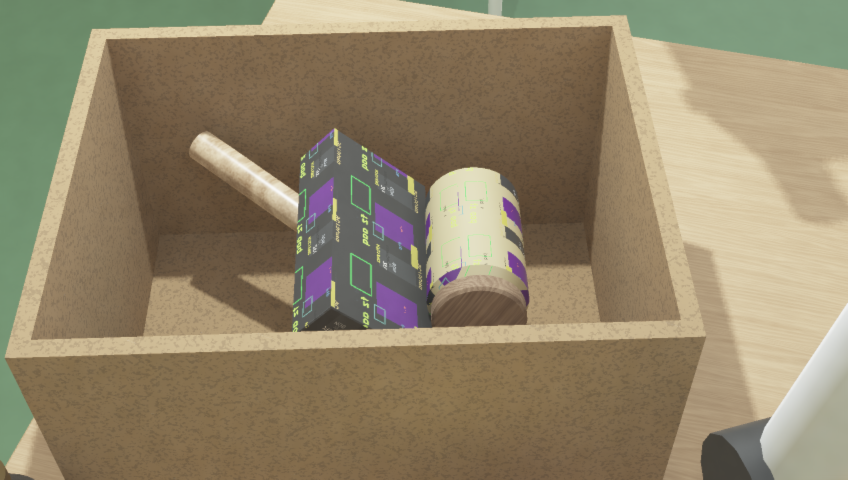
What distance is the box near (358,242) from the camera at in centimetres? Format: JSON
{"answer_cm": 76.4}

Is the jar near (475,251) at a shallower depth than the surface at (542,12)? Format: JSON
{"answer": true}

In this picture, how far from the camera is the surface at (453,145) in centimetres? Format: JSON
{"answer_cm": 91.5}

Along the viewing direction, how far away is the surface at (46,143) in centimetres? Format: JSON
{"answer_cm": 221.9}

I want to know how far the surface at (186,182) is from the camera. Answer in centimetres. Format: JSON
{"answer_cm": 93.7}

